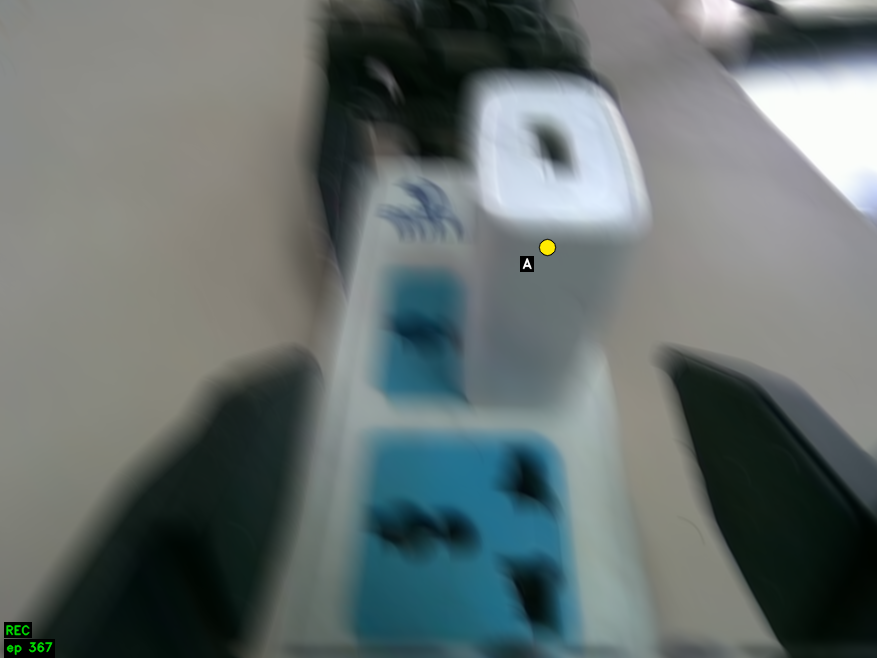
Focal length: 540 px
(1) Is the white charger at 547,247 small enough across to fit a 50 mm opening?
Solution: yes
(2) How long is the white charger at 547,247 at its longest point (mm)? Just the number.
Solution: 60
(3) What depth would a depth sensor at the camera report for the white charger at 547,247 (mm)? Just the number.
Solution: 76
